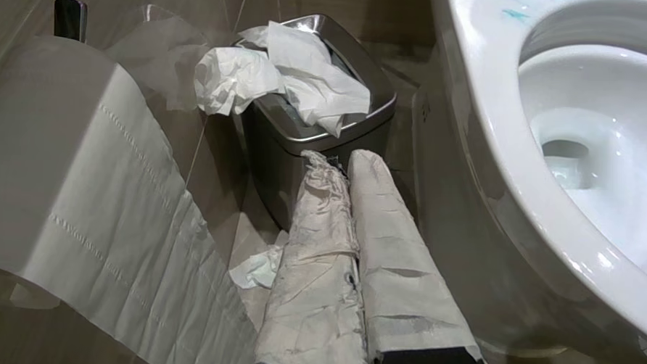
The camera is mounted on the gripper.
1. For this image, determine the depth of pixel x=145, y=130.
23 cm
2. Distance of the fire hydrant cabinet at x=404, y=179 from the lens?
No fire hydrant cabinet in view, so I can't say.
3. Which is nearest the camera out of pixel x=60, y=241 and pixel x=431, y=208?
Pixel x=60, y=241
